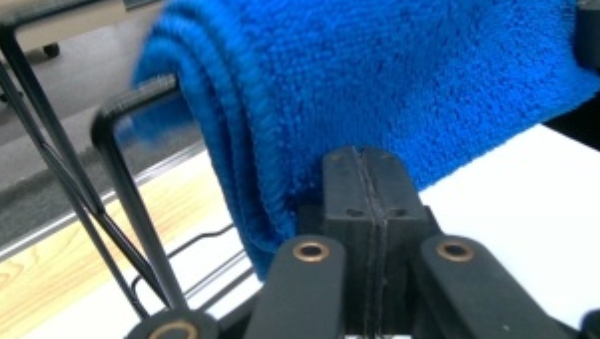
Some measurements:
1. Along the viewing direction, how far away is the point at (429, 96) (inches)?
5.3 inches
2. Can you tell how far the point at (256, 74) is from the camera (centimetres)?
10.0 centimetres
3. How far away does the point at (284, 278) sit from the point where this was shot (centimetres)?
6.2 centimetres
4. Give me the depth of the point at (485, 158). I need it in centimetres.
45.3 centimetres
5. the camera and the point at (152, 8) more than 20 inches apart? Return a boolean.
true
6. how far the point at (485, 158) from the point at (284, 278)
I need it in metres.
0.440 metres
